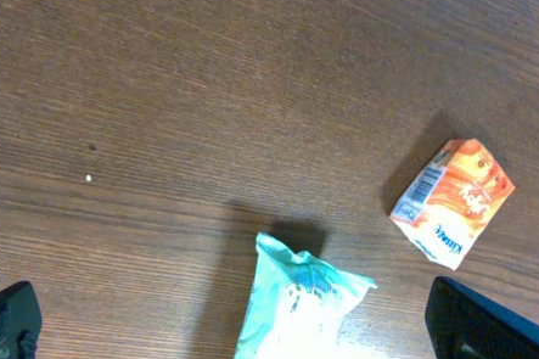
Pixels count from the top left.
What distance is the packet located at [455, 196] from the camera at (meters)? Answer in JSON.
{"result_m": 0.257}
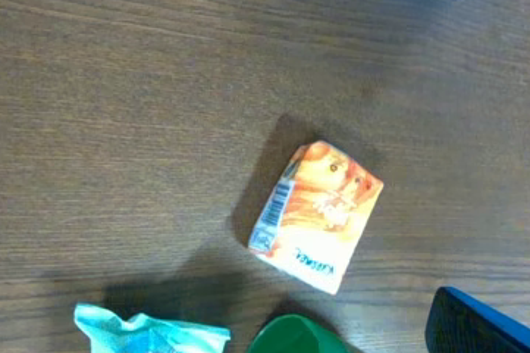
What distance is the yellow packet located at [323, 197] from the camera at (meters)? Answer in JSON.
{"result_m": 0.274}
